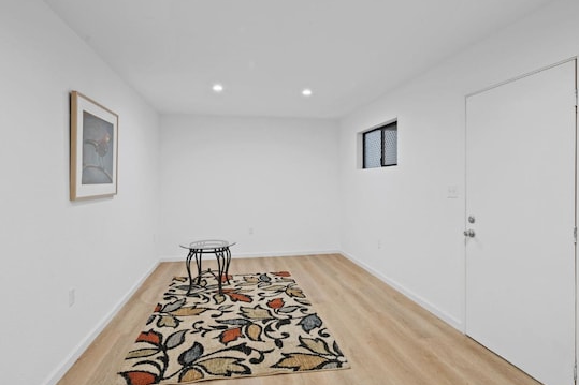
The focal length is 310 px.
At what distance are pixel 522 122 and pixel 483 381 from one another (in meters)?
1.78

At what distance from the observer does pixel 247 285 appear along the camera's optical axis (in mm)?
3976

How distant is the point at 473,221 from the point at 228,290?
2.72 m

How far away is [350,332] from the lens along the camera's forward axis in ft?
8.98

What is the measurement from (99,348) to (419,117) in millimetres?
3695

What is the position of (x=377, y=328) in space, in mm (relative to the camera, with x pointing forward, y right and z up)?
(2826, 791, -1230)

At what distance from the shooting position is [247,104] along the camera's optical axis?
460 centimetres

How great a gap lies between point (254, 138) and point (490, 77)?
3.74 meters

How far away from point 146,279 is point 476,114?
4.25m

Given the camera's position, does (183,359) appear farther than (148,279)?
No

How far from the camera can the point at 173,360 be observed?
7.43ft

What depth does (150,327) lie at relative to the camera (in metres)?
2.79

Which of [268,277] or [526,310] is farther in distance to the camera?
[268,277]

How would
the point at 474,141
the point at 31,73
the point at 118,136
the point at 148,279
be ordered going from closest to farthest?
the point at 31,73 < the point at 474,141 < the point at 118,136 < the point at 148,279

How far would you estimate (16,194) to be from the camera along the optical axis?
1.68 meters

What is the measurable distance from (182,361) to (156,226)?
312 cm

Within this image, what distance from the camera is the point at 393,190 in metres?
3.96

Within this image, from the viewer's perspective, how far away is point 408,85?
3.63 metres

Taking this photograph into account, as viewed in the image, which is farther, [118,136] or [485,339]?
[118,136]

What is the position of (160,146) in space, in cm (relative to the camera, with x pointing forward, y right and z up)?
(519, -215, 77)

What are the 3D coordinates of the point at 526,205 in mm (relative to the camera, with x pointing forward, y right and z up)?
(2206, 1644, -90)

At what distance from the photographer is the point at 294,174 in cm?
569

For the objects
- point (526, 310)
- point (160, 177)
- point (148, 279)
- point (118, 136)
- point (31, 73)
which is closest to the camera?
point (31, 73)
